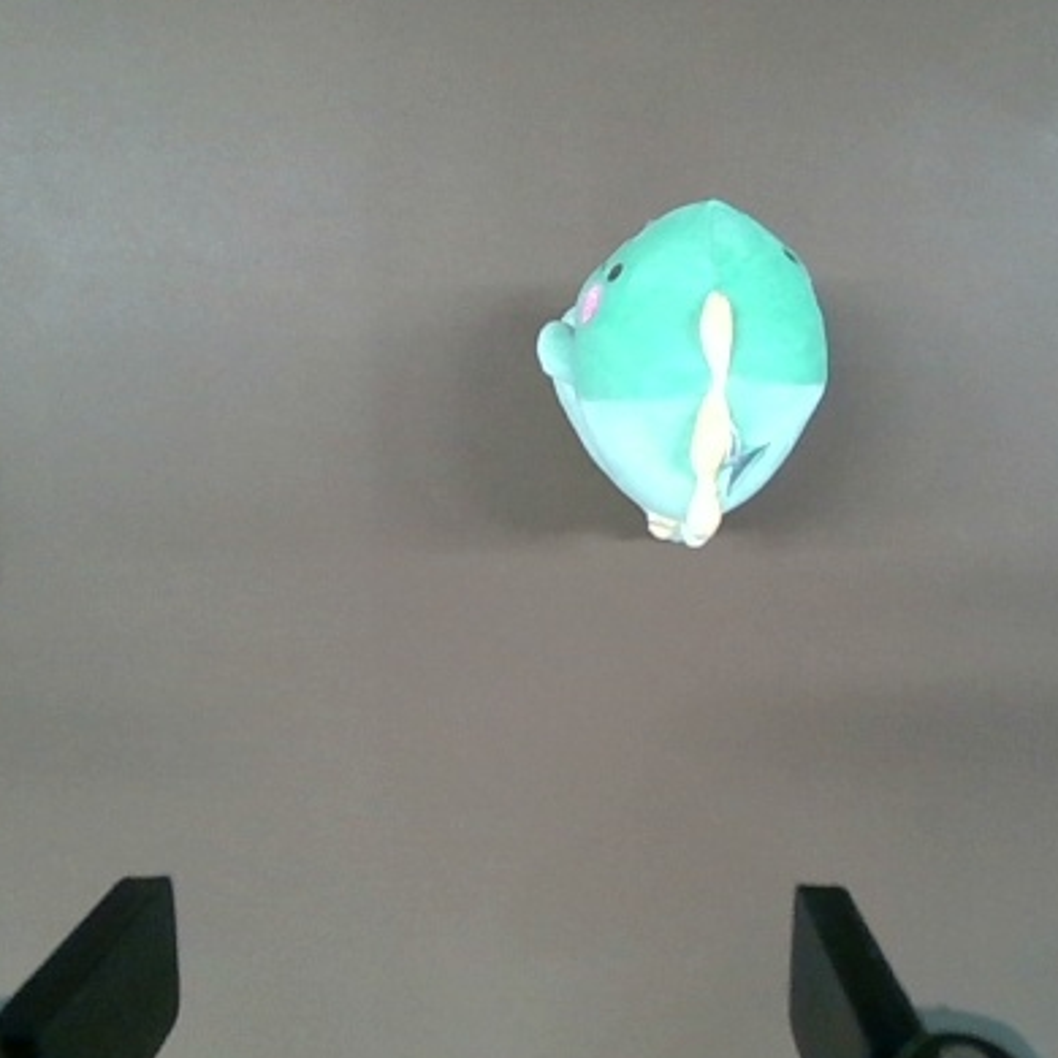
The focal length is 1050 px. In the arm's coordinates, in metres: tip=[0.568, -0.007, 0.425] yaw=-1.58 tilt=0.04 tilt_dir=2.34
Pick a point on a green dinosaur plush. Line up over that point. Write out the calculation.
Green dinosaur plush: at (698, 359)
Spot straight below the gripper: (557, 524)
Error right in the picture ≈ 0.058 m
Error up in the picture ≈ 0.088 m
Picture right, in the arm's axes = (cos(yaw), sin(yaw)) = (cos(-1.58), sin(-1.58)) = (-0.009, -1.000)
Picture up, in the arm's axes = (-sin(yaw), cos(yaw)) = (1.000, -0.009)
Move = error right × picture right + error up × picture up = 0.058 × (-0.009, -1.000) + 0.088 × (1.000, -0.009) = (0.087, -0.059) m
Goal = tip + move = (0.568, -0.007) + (0.087, -0.059) = (0.655, -0.066) m
Length of the move = √(0.087² + (-0.059)²) = 0.105 m
Lined up already (within 0.02 m)? 0.105 ≥ 0.02, so no
